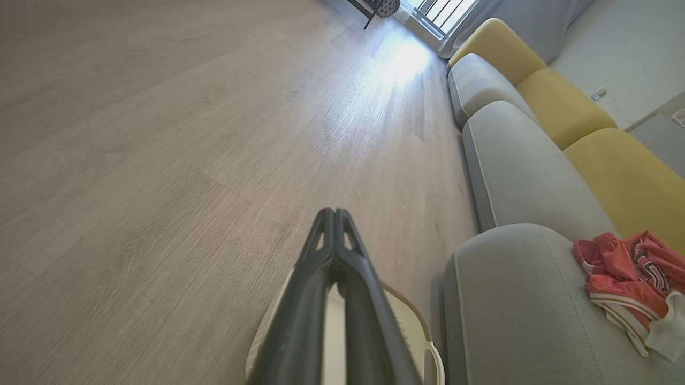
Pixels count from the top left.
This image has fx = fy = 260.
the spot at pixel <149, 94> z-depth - 642 mm
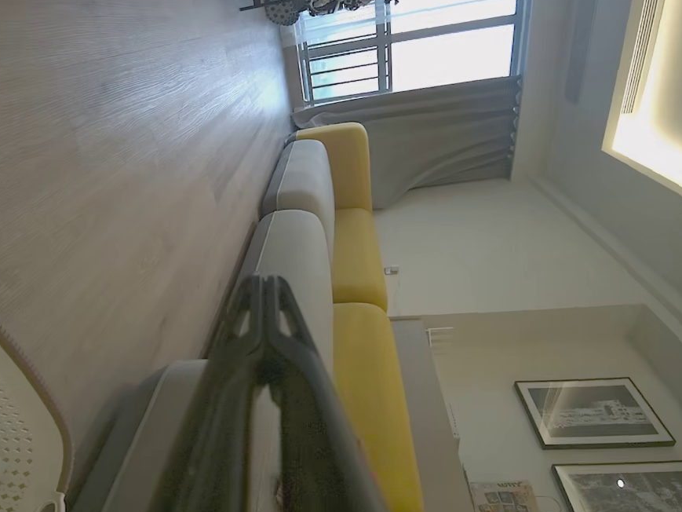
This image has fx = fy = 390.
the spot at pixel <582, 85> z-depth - 3445 mm
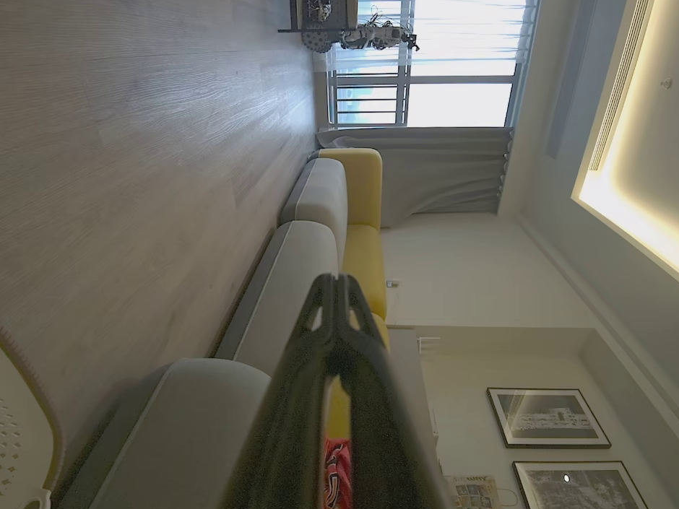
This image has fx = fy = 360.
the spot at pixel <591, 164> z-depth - 3009 mm
